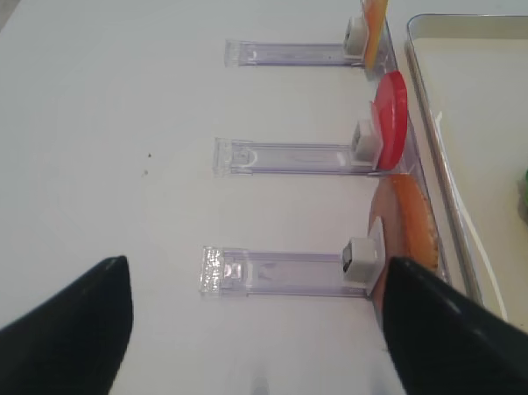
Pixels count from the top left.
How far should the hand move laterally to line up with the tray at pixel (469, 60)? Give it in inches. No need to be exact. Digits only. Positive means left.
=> -9
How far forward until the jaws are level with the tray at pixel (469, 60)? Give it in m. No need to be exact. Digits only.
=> 0.36
